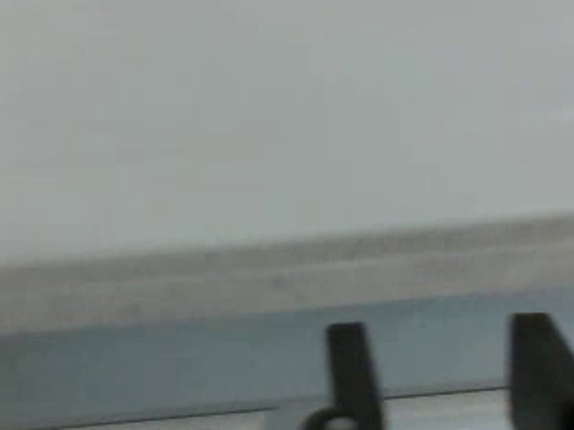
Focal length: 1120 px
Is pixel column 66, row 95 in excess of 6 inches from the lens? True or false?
True

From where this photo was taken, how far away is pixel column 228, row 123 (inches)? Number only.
8.0

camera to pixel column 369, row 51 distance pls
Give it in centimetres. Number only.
20.5

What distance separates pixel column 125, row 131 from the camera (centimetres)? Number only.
20.4

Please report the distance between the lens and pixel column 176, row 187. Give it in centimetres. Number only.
20.2

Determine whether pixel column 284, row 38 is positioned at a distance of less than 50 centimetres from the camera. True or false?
True

